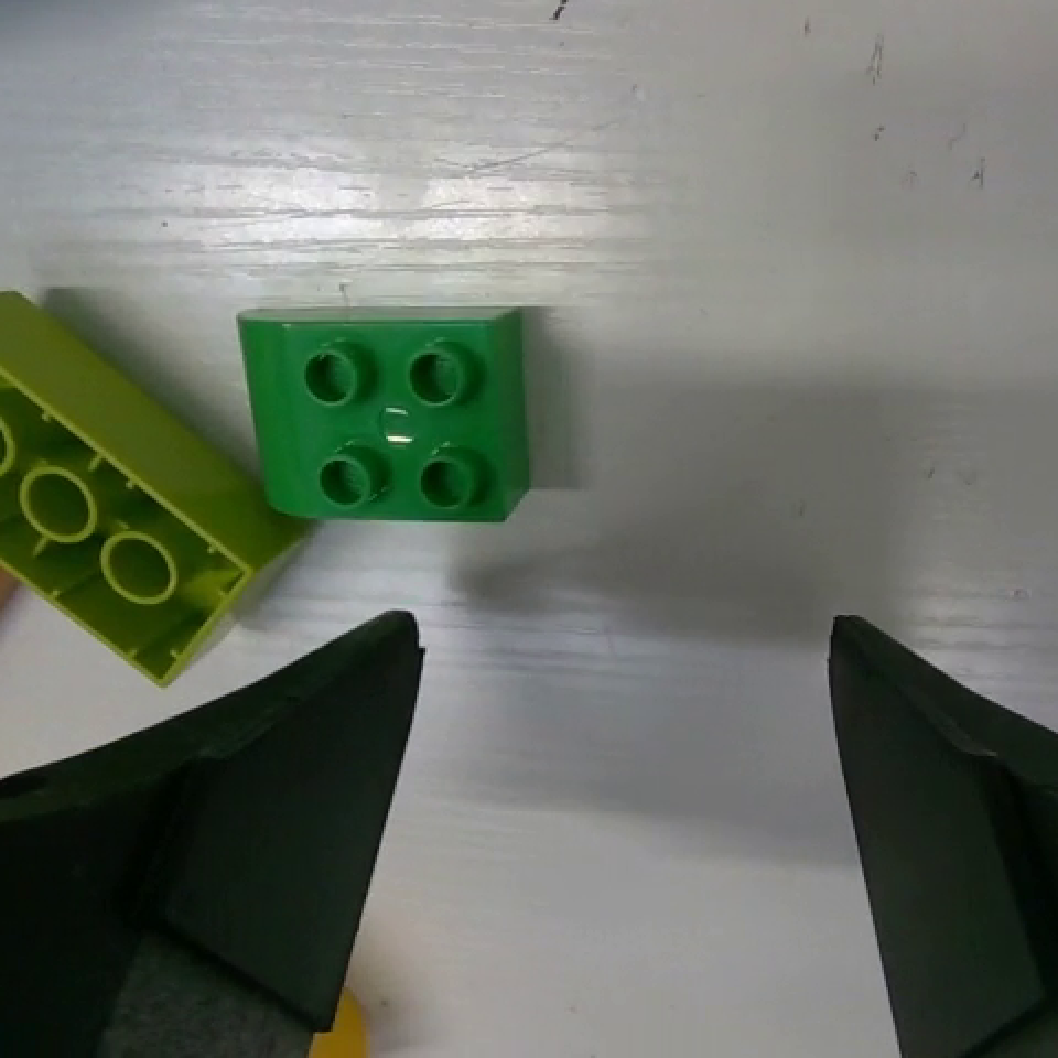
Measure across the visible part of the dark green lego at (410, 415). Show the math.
Actual size ≈ 4.2 cm
Edges: (254, 415), (523, 415)
Apparent size = 523 - 254 = 269 px
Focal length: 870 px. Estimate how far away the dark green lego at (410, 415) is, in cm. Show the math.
Distance from the camera = focal length · actual size / apparent size = 870 · 4.2 / 269 = 13.6 cm
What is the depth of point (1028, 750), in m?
0.087
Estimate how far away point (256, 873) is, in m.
0.089
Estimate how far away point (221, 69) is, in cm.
13.4
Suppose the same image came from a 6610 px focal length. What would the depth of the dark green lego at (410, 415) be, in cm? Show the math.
Distance from the camera = focal length · actual size / apparent size = 6610 · 4.2 / 269 = 103.2 cm
